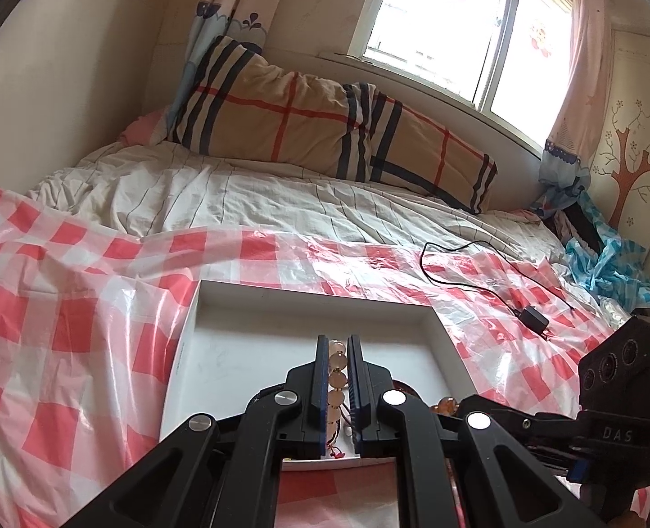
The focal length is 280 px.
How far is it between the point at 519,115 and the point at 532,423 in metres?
1.578

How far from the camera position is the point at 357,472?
179 mm

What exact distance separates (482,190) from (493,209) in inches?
8.27

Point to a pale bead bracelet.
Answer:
(338,381)

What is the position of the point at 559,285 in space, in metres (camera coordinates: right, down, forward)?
(0.710, 0.058, 0.616)

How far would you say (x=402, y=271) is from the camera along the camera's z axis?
1.629 feet

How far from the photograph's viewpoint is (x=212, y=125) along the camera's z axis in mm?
693

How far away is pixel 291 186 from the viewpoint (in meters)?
0.711

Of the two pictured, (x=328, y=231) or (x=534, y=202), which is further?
(x=534, y=202)

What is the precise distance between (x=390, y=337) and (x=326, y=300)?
9.3 centimetres

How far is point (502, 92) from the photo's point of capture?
980 mm

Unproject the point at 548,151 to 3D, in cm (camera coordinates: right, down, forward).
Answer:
(107.8, -56.3, 93.5)

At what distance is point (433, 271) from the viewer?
527mm

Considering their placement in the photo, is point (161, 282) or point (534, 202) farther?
point (534, 202)

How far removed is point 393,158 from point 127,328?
2.917 feet

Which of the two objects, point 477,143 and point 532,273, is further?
point 477,143

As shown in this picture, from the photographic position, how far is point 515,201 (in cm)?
113.4

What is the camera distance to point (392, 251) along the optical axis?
528 millimetres
